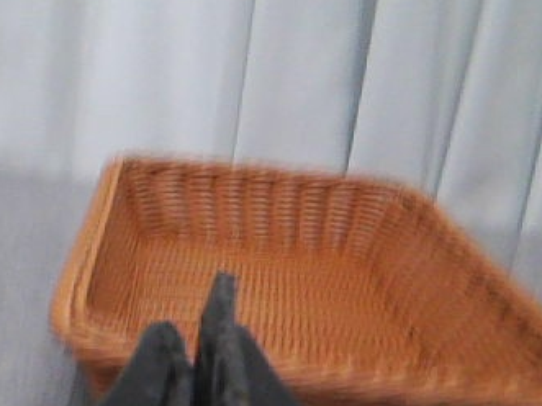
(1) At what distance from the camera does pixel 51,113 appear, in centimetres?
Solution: 77.3 cm
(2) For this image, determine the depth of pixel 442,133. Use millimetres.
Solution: 818 mm
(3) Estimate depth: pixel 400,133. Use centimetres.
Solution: 80.5 cm
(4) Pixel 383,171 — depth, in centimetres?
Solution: 81.5 cm
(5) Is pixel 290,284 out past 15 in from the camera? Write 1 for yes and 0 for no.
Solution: 1
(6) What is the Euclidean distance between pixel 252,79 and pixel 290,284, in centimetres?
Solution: 27.5 cm
